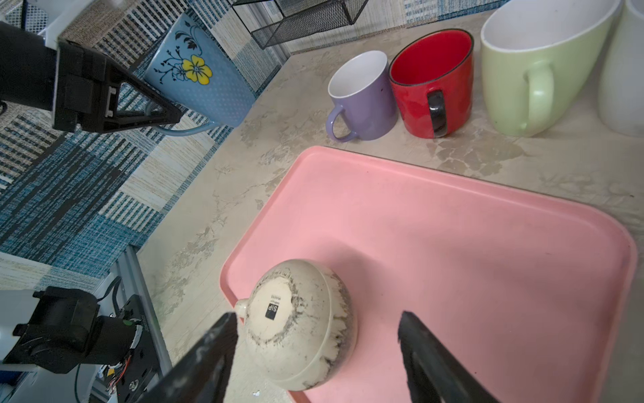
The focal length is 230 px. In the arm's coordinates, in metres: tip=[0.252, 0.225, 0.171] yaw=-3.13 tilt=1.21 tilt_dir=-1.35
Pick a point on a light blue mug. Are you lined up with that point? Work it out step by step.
Light blue mug: pixel (191, 72)
Going straight down, the gripper lands at: (400, 362)
Error right in the image ≈ -0.116 m
Error up in the image ≈ 0.231 m
Image right, in the arm's axes = (cos(yaw), sin(yaw)) = (cos(-3.13), sin(-3.13)) = (-1.000, -0.012)
Image up, in the arm's axes = (-sin(yaw), cos(yaw)) = (0.012, -1.000)
Move = error right × image right + error up × image up = -0.116 × (-1.000, -0.012) + 0.231 × (0.012, -1.000) = (0.119, -0.230) m
Goal = tip + move = (0.252, 0.225) + (0.119, -0.230) = (0.371, -0.005) m
Distance to move = √(0.119² + (-0.230)²) = 0.259 m
Lined up (within 0.02 m)? 0.259 ≥ 0.02, so no
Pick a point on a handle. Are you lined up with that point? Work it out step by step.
Handle: pixel (434, 97)
Going straight down, the gripper lands at: (400, 362)
Error right in the image ≈ 0.101 m
Error up in the image ≈ 0.200 m
Image right, in the arm's axes = (cos(yaw), sin(yaw)) = (cos(-3.13), sin(-3.13)) = (-1.000, -0.012)
Image up, in the arm's axes = (-sin(yaw), cos(yaw)) = (0.012, -1.000)
Move = error right × image right + error up × image up = 0.101 × (-1.000, -0.012) + 0.200 × (0.012, -1.000) = (-0.099, -0.201) m
Goal = tip + move = (0.252, 0.225) + (-0.099, -0.201) = (0.153, 0.024) m
Distance to move = √((-0.099)² + (-0.201)²) = 0.224 m
Lined up (within 0.02 m)? 0.224 ≥ 0.02, so no
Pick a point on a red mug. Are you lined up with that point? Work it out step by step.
Red mug: pixel (432, 68)
Going straight down, the gripper lands at: (400, 362)
Error right in the image ≈ 0.123 m
Error up in the image ≈ 0.290 m
Image right, in the arm's axes = (cos(yaw), sin(yaw)) = (cos(-3.13), sin(-3.13)) = (-1.000, -0.012)
Image up, in the arm's axes = (-sin(yaw), cos(yaw)) = (0.012, -1.000)
Move = error right × image right + error up × image up = 0.123 × (-1.000, -0.012) + 0.290 × (0.012, -1.000) = (-0.120, -0.291) m
Goal = tip + move = (0.252, 0.225) + (-0.120, -0.291) = (0.132, -0.066) m
Distance to move = √((-0.120)² + (-0.291)²) = 0.315 m
Lined up (within 0.02 m)? 0.315 ≥ 0.02, so no
